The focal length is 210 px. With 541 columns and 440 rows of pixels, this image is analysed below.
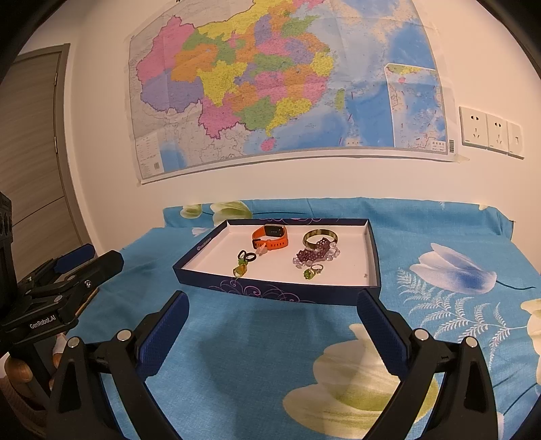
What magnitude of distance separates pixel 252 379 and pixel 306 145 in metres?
0.423

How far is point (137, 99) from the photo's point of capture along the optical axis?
48.4 cm

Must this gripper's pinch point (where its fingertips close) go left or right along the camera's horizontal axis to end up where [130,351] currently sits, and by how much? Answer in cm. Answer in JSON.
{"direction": "left", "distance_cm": 5.4}

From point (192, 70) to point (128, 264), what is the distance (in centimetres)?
51.5

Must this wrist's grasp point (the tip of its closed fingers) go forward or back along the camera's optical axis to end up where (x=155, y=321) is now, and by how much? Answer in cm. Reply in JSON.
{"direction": "back", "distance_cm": 5.6}

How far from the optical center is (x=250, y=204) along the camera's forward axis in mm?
503

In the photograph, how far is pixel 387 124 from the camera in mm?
331

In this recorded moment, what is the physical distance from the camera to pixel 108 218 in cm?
84.8

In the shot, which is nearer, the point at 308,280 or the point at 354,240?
the point at 308,280

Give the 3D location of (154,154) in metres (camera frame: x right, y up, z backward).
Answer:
(-0.383, 0.258, -0.561)

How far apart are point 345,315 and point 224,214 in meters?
0.409

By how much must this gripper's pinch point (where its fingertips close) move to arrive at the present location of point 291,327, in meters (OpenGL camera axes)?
(0.021, -0.066, -0.082)

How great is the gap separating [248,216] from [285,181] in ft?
0.413

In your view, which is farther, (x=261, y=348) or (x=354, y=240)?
(x=354, y=240)

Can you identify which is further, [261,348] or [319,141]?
[319,141]

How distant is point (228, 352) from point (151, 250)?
0.348 m

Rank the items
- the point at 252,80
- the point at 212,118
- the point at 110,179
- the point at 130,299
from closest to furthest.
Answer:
1. the point at 130,299
2. the point at 252,80
3. the point at 212,118
4. the point at 110,179

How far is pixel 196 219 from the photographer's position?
1.861 feet

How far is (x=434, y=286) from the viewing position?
0.209 metres

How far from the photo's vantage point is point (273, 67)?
345mm

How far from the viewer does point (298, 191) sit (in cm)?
46.6

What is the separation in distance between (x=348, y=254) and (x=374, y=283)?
9.1 centimetres

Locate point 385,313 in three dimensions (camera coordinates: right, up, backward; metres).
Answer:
(0.049, -0.034, -0.075)

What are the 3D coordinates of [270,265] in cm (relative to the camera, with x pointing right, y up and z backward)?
(-0.2, -4.9, -32.5)

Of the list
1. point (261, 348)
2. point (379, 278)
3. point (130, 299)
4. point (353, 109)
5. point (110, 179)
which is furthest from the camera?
point (110, 179)

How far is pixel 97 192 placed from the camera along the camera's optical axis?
2.622 feet

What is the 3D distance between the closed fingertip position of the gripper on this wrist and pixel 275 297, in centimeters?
13.0
